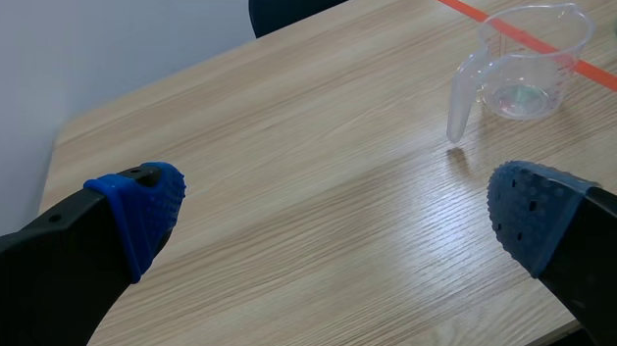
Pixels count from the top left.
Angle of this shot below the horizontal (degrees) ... 46
